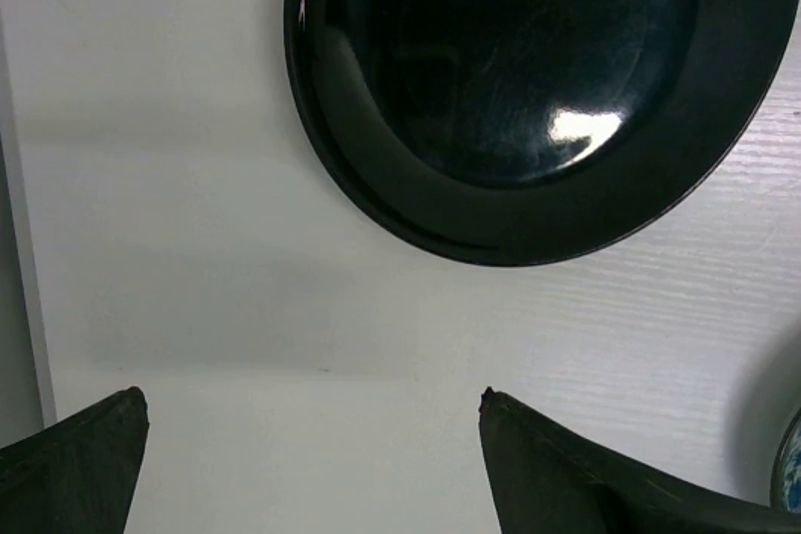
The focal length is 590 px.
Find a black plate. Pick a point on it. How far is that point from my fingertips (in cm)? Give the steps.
Where the fingertips would meet: at (310, 404), depth ≈ 14.9 cm
Black plate: at (510, 115), depth ≈ 19.6 cm
Ahead = object depth - fingertip depth = 19.6 - 14.9 = 4.7 cm
Right of the fingertips ≈ 6.4 cm
Down from the fingertips ≈ -9.0 cm
Distance = √(ahead² + right² + down²) = √(4.7² + 6.4² + (-9.0)²) = 12.0 cm
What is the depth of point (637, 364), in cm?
23.4
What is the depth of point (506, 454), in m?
0.129
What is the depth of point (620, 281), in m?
0.222
